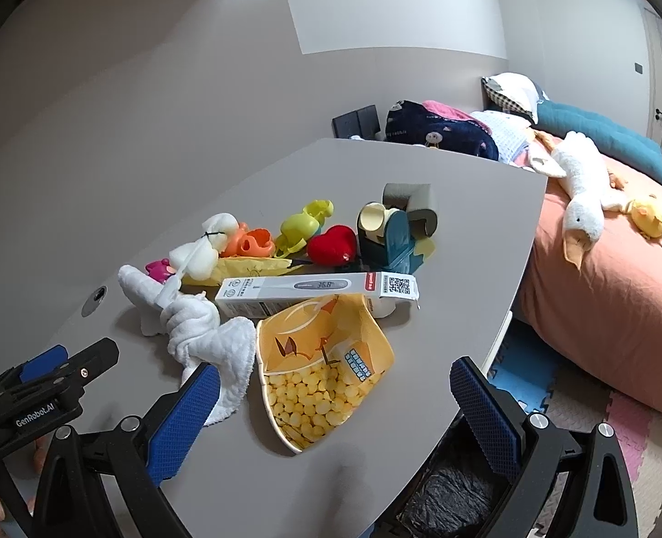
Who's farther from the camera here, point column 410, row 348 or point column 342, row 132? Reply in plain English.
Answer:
That's point column 342, row 132.
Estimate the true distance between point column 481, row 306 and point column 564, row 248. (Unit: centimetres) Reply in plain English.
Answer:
My estimate is 61.9 cm.
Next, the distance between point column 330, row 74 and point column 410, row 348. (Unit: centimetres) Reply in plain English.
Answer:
Best guess: 64.6 cm.
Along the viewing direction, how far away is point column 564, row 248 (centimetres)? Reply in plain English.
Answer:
Roughly 55.3 cm from the viewpoint.
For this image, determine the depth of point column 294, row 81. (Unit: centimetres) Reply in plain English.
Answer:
I'd estimate 50.5 cm.
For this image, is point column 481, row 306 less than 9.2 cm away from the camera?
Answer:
No
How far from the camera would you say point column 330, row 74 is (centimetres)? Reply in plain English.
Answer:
The camera is 55.9 cm from point column 330, row 74.
